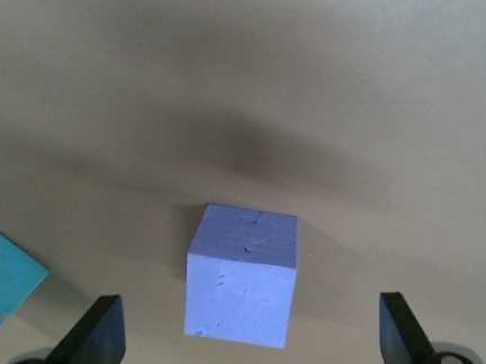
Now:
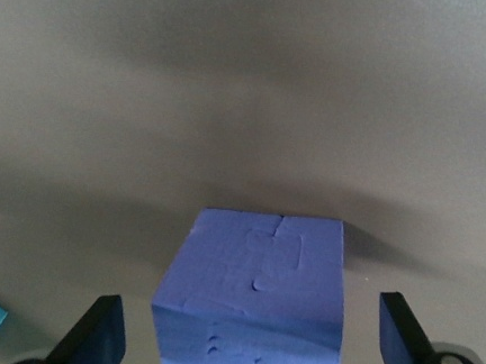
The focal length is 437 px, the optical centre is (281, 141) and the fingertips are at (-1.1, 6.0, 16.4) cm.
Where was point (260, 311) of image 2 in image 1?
[251, 261]
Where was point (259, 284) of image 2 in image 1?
[249, 248]
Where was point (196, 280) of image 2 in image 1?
[212, 243]
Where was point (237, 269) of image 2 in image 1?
[236, 239]
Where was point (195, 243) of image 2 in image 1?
[208, 223]
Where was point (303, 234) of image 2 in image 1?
[274, 223]
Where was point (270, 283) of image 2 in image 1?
[256, 248]
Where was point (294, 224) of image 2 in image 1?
[268, 216]
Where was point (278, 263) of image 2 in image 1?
[259, 237]
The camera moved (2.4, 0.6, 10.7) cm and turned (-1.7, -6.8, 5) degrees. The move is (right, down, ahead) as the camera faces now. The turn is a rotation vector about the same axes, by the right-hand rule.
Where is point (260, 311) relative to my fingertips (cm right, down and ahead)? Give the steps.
Match in image 1: (251, 261)
Lens distortion: small
Without the rotation = (251, 261) rotated by (1.7, 6.8, -5) degrees = (313, 247)
Disparity in y = 247 - 311 = -64 px
Pixels from centre = 247 - 141 = 106 px
Depth = (focal length * move down - pixels from centre * move ahead) / disparity = (437 * 0.6 - 106 * 10.7) / (-64) = (262.2 - 1134.2) / (-64) = -872 / (-64) = 13.6 cm
Right of the camera = (x - centre x) * depth / focal length = (260 - 281) * 13.6 / 437 = -0.7 cm
Down from the camera = (y - centre y) * depth / focal length = (311 - 141) * 13.6 / 437 = 5.3 cm
From the fingertips = (right, down, depth) - fingertips = (-0.7, 5.3, 13.6) - (-1.1, 6.0, 16.4) = (0.4, -0.7, -2.8) cm
Between the fingers? maybe
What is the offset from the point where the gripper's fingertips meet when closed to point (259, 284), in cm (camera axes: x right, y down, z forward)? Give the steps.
Match in image 1: (249, 248)
Lens distortion: small
Without the rotation = (249, 248) rotated by (1.7, 6.8, -5) degrees = (310, 234)
Disparity in x = 310 - 259 = 51 px
Pixels from centre = 310 - 281 = 29 px
Depth = (focal length * move right - pixels from centre * move ahead) / disparity = (437 * 2.4 - 29 * 10.7) / 51 = (1048.8 - 310.3) / 51 = 738.5 / 51 = 14.5 cm
Right of the camera = (x - centre x) * depth / focal length = (259 - 281) * 14.5 / 437 = -0.7 cm
Down from the camera = (y - centre y) * depth / focal length = (284 - 141) * 14.5 / 437 = 4.7 cm
From the fingertips = (right, down, depth) - fingertips = (-0.7, 4.7, 14.5) - (-1.1, 6.0, 16.4) = (0.4, -1.3, -1.9) cm
Between the fingers? maybe
